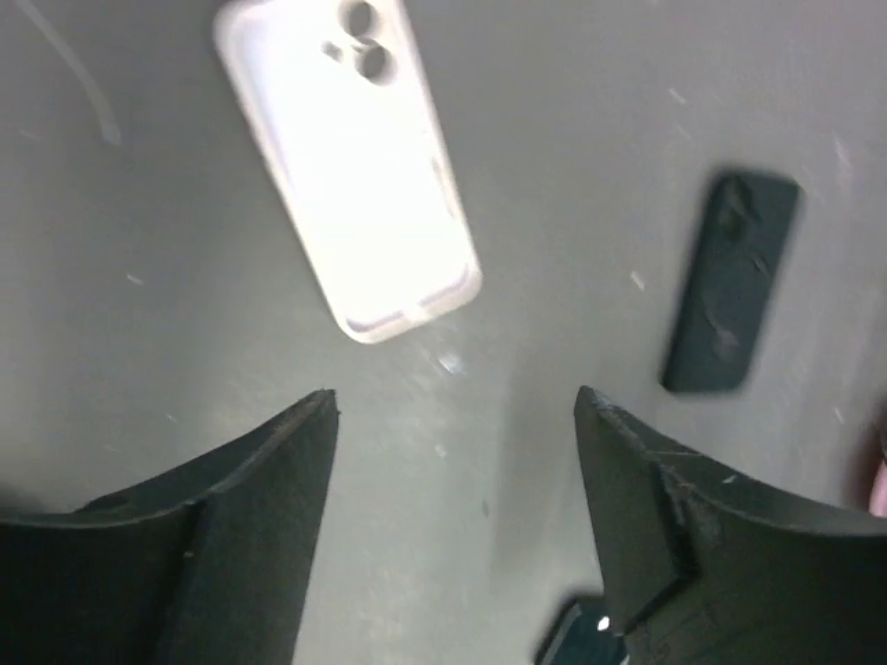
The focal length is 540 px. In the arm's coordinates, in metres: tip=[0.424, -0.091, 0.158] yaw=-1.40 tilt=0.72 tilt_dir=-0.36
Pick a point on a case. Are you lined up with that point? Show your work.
Case: at (347, 166)
Where the gripper would land, going straight down: (348, 307)
Offset right in the image ≈ 0.002 m
Offset up in the image ≈ 0.067 m
Image right, in the arm's axes = (cos(yaw), sin(yaw)) = (cos(-1.40), sin(-1.40)) = (0.170, -0.985)
Image up, in the arm's axes = (-sin(yaw), cos(yaw)) = (0.985, 0.170)
Move = offset right · image right + offset up · image up = 0.002 · (0.170, -0.985) + 0.067 · (0.985, 0.170) = (0.066, 0.009) m
Goal = tip + move = (0.424, -0.091) + (0.066, 0.009) = (0.490, -0.082) m
Distance to move = √(0.066² + 0.009²) = 0.067 m
Lined up (within 0.02 m)? 0.067 ≥ 0.02, so no
